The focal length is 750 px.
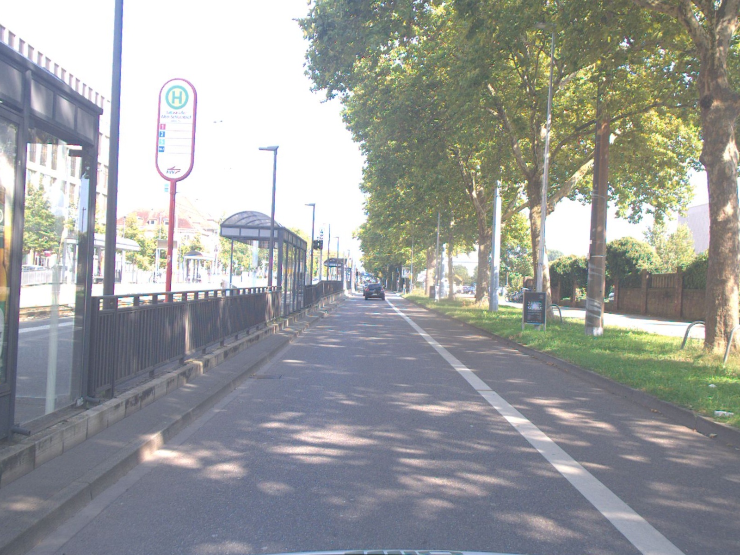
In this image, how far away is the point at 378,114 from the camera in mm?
29793

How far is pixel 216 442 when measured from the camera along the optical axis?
7109mm

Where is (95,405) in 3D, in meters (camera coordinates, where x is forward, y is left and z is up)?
(6.67, 2.45, -1.09)

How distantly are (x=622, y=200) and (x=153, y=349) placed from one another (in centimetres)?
3581

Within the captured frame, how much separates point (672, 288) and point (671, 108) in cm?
1775

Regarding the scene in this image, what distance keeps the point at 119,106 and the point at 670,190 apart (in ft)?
128

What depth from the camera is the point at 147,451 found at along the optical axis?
20.5 ft

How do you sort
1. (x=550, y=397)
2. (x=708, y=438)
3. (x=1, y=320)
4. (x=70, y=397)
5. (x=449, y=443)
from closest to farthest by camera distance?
(x=1, y=320) < (x=70, y=397) < (x=449, y=443) < (x=708, y=438) < (x=550, y=397)

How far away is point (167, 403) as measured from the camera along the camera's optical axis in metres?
8.44

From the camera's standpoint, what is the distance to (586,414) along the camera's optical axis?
29.4ft

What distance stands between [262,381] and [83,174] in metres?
6.05

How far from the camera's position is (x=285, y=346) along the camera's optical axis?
17.1 metres

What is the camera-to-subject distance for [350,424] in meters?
8.16

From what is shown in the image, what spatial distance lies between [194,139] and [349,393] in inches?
159

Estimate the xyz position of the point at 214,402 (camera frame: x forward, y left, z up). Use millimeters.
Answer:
(9041, 1885, -1440)

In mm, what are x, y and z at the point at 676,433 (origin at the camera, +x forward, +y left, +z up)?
(7920, -3235, -1566)

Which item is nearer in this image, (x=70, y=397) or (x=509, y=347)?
(x=70, y=397)

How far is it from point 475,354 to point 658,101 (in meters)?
12.8

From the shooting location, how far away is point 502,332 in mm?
21359

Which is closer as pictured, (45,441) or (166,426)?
(45,441)

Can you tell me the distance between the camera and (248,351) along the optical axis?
14626 mm

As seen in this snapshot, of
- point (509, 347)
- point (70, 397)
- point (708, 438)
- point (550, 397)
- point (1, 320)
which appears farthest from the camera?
point (509, 347)

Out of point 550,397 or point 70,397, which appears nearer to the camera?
point 70,397
